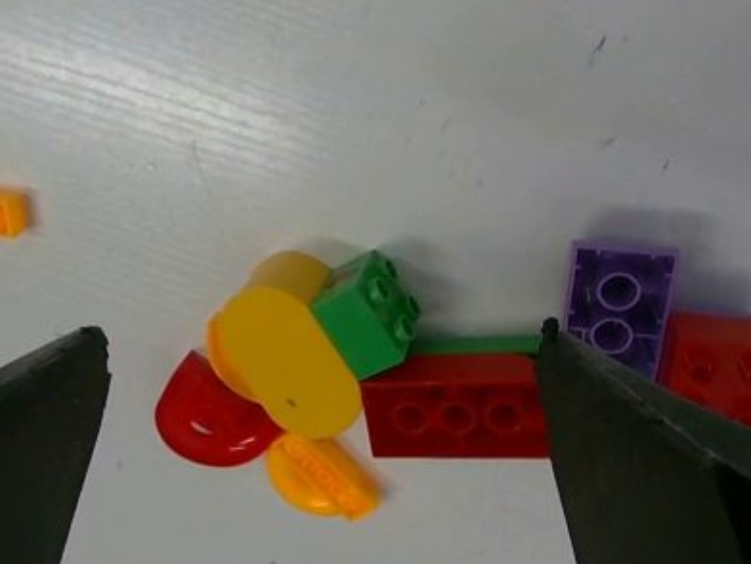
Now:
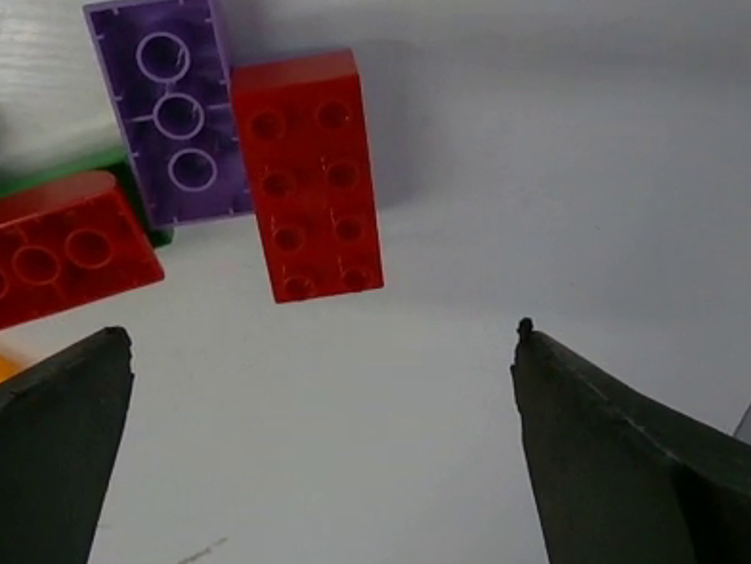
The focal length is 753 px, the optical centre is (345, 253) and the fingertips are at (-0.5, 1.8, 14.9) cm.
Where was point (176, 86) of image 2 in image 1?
[620, 314]
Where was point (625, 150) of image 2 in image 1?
out of view
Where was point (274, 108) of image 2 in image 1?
[711, 359]
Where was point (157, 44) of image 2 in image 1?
[617, 281]
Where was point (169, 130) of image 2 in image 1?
[599, 344]
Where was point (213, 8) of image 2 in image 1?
[675, 267]
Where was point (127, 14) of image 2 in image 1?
[605, 255]
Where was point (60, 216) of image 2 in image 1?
[493, 387]
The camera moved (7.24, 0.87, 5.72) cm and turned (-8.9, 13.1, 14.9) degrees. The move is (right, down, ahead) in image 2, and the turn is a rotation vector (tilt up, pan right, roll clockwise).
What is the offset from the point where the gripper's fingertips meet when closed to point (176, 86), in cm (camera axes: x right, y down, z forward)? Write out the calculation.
Same point in image 1: (620, 314)
Lens distortion: small
With the camera's turn undone = (620, 314) rotated by (8.9, -13.1, -14.9) degrees = (431, 150)
Shift in x = 431 − 176 = 255 px
Pixels from centre = 431 − 345 = 86 px
Depth = (focal length × move right − pixels from centre × move ahead) / shift = (753 × 7.24 − 86 × 5.72) / 255 = (5451.72 − 491.92) / 255 = 4959.8 / 255 = 19.5 cm
Right of the camera = (x − centre x) × depth / focal length = (176 − 345) × 19.5 / 753 = -4.4 cm
Down from the camera = (y − centre y) × depth / focal length = (86 − 253) × 19.5 / 753 = -4.3 cm
From the fingertips = (right, down, depth) − fingertips = (-4.4, -4.3, 19.5) − (-0.5, 1.8, 14.9) = (-3.9, -6.1, 4.6) cm
Between the fingers? no
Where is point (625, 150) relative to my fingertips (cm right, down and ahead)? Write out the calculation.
Same point in image 1: out of view, so can't triangulate
Estimated depth ≈ 24.0 cm
Right of the camera = (x − centre x) × depth / focal length = (625 − 345) × 24.0 / 753 = 8.9 cm
Down from the camera = (y − centre y) × depth / focal length = (150 − 253) × 24.0 / 753 = -3.3 cm
From the fingertips = (right, down, depth) − fingertips = (8.9, -3.3, 24.0) − (-0.5, 1.8, 14.9) = (9.4, -5.1, 9.1) cm
Between the fingers? no
